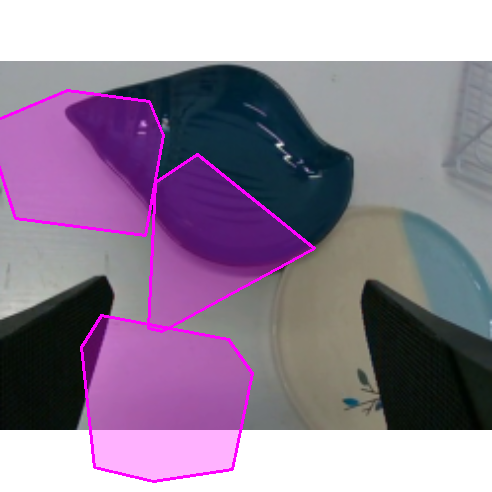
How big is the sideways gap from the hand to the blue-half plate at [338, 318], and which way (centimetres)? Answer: Close to 7.3 cm to the right.
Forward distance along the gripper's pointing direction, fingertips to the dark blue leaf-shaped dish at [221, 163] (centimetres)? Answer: 17.9 cm in the pointing direction.
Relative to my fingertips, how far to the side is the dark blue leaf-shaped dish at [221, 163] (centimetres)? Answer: Looks like 2.0 cm to the left.
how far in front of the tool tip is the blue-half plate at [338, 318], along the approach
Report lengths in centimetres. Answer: Around 9.0 cm forward.
